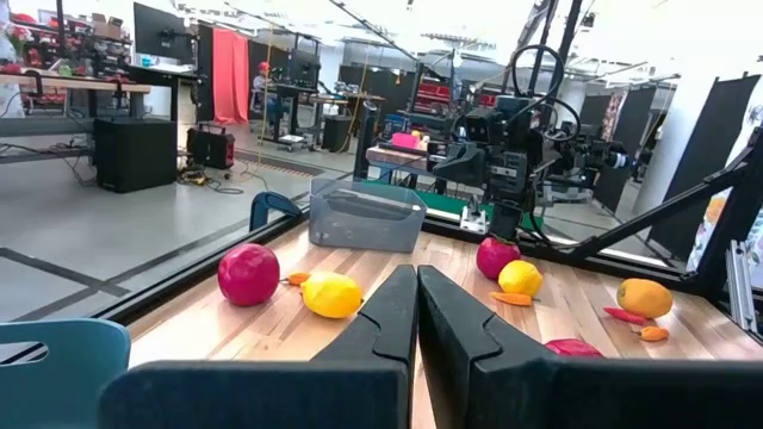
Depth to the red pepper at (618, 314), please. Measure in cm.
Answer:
54
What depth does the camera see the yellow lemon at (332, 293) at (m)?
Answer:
0.42
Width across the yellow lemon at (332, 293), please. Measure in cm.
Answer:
6
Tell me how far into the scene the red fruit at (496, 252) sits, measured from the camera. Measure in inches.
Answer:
23
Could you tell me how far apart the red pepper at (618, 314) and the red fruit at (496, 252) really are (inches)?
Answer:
7
